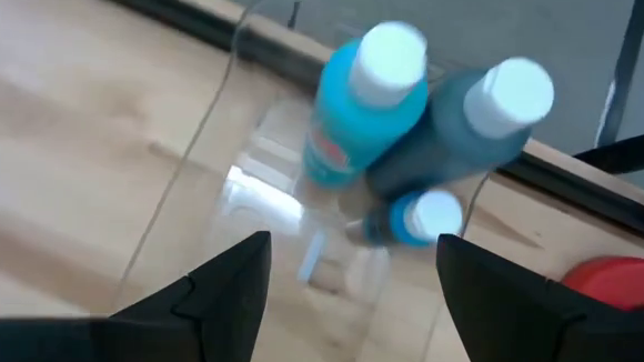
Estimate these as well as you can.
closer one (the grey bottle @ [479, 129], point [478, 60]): The grey bottle @ [479, 129].
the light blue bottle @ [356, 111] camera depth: 15.8cm.
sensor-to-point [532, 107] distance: 14.1cm.
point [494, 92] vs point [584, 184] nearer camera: Point [494, 92].
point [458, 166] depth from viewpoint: 17.6cm.
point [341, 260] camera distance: 28.6cm.
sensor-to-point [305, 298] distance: 27.8cm.
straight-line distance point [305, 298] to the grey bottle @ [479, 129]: 18.4cm.
